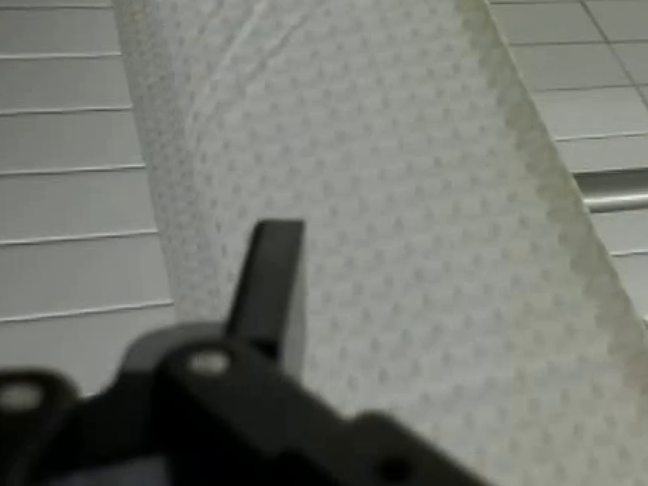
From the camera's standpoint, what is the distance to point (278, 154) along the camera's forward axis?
339mm

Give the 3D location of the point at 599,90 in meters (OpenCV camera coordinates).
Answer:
(0.307, -0.169, 1.123)

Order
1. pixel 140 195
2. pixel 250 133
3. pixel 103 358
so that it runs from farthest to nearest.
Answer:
pixel 140 195 > pixel 103 358 > pixel 250 133

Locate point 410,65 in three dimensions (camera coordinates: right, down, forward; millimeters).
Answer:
(30, -62, 354)

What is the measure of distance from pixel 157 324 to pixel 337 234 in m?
0.519

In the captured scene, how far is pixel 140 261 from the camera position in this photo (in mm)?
856

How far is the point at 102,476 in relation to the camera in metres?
0.112

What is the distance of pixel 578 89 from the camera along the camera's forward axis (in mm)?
1116

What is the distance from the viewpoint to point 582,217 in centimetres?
31.6

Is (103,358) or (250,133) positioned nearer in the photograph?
(250,133)

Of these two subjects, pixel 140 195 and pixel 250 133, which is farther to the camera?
pixel 140 195

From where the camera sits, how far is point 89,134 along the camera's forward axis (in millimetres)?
941

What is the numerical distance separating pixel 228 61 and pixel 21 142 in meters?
0.600

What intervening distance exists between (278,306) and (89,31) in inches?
37.82

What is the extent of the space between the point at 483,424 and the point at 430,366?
0.022 meters

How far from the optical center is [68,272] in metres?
0.836

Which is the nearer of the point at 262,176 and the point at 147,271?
the point at 262,176

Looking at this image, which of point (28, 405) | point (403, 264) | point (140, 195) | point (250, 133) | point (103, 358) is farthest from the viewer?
point (140, 195)

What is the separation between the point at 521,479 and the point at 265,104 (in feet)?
0.499

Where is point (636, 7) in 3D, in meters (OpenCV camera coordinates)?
(0.389, -0.293, 1.245)

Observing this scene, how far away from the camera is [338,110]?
0.345 meters

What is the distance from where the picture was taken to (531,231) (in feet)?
1.032

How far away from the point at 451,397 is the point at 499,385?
0.014 meters
